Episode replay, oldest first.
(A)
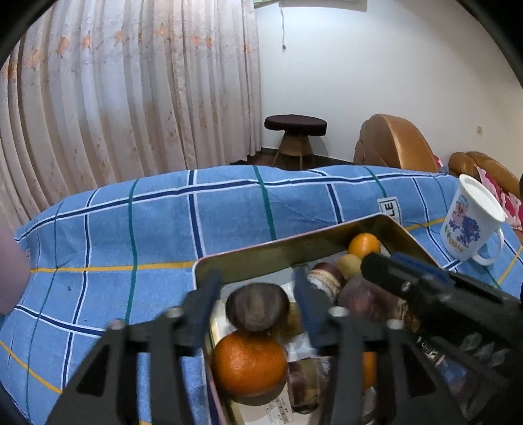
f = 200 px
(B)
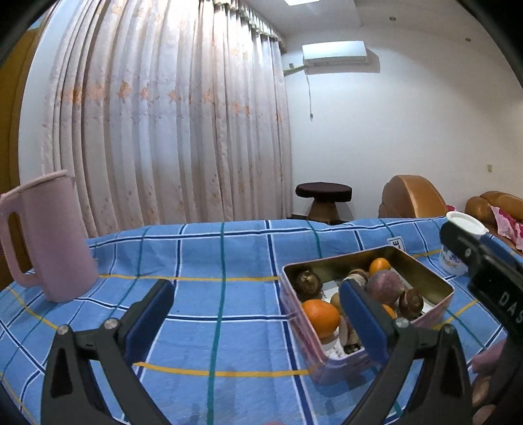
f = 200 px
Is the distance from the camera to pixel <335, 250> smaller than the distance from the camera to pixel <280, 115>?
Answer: Yes.
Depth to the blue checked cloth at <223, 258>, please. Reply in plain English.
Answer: The image puts the blue checked cloth at <223, 258> at a depth of 31.5 centimetres.
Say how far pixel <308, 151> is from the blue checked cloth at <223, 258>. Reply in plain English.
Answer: The distance separating pixel <308, 151> and the blue checked cloth at <223, 258> is roughly 238.4 centimetres.
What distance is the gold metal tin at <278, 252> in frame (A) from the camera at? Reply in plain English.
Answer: The image puts the gold metal tin at <278, 252> in frame (A) at a depth of 16.7 centimetres.
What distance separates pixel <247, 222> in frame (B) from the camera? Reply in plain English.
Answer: The depth of pixel <247, 222> in frame (B) is 36.0 centimetres.
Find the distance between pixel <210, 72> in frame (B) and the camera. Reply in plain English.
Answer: Measured from the camera, pixel <210, 72> in frame (B) is 111.1 centimetres away.
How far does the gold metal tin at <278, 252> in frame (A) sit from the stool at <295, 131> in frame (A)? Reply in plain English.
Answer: In the real scene, the stool at <295, 131> in frame (A) and the gold metal tin at <278, 252> in frame (A) are separated by 177.3 centimetres, point to point.
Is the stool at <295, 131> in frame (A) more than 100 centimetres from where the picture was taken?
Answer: Yes.
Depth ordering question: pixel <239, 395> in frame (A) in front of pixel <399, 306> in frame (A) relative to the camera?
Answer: Yes.
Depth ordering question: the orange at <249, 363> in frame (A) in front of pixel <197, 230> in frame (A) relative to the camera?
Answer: Yes.
